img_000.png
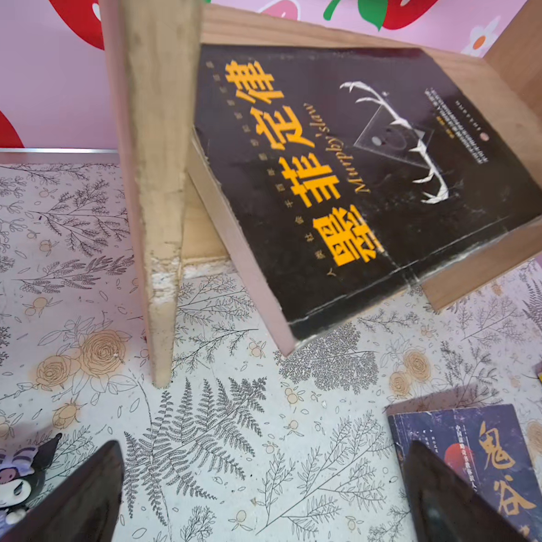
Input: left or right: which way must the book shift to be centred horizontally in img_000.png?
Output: left
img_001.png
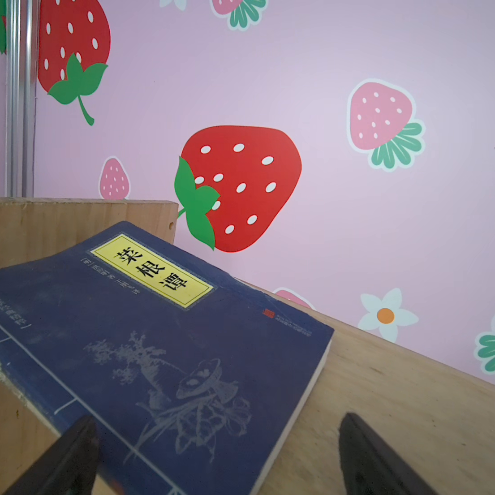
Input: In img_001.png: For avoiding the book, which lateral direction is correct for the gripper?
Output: right
